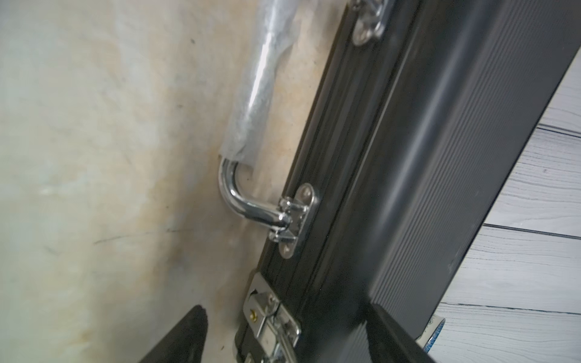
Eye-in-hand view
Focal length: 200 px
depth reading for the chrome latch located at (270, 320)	4 inches
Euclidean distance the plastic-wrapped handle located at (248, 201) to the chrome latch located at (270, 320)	2 inches
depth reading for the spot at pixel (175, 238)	4 inches
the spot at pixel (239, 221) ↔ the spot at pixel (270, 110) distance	2 inches
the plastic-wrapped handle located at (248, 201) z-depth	4 inches
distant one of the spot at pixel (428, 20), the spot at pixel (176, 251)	The spot at pixel (176, 251)
